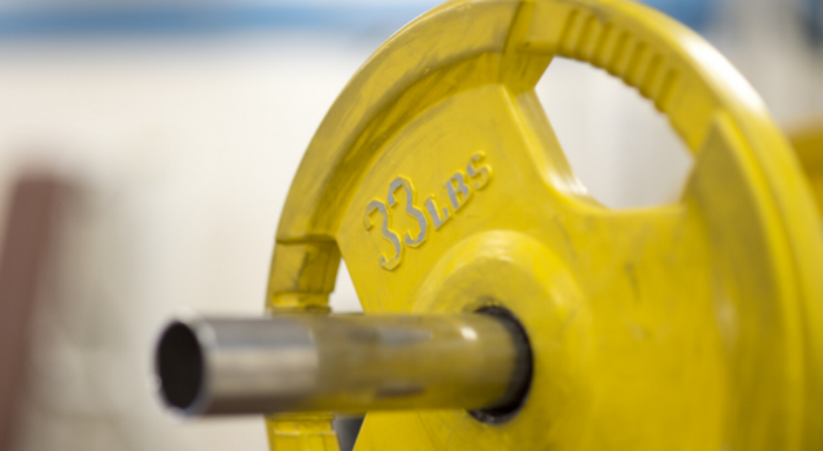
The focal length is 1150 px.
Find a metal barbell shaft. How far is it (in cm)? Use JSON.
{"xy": [343, 363], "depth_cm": 60.0}
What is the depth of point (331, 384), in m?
0.597
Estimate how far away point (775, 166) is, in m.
0.544
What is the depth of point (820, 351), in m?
0.525
